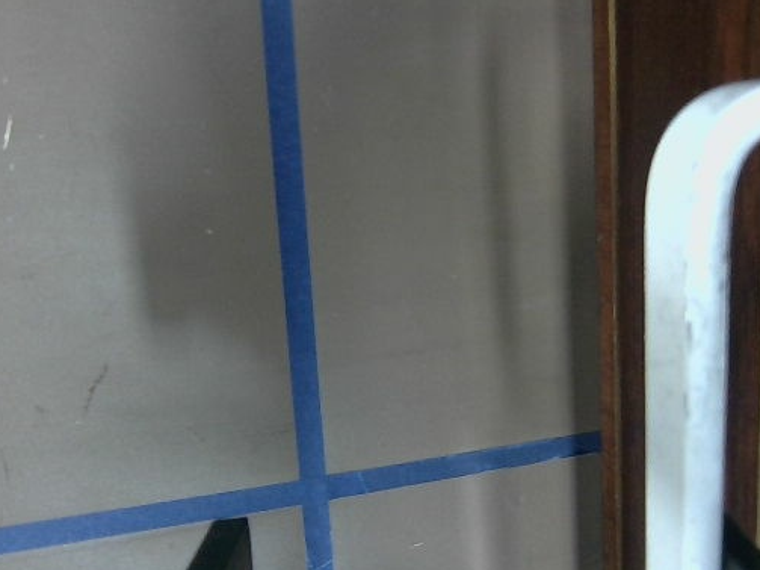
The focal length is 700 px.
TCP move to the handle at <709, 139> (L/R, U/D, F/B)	4.3 centimetres to the right; 8.6 centimetres up; 2.4 centimetres back
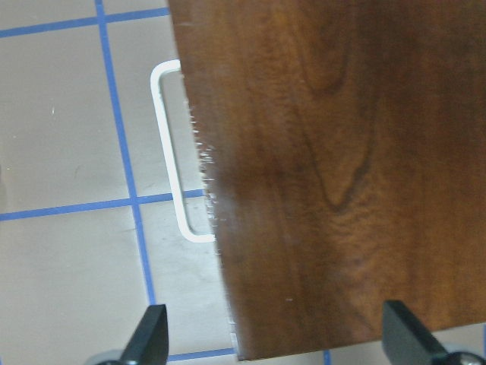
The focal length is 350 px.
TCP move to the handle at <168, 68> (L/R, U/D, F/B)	8.2 centimetres to the left; 14.2 centimetres up; 16.9 centimetres forward
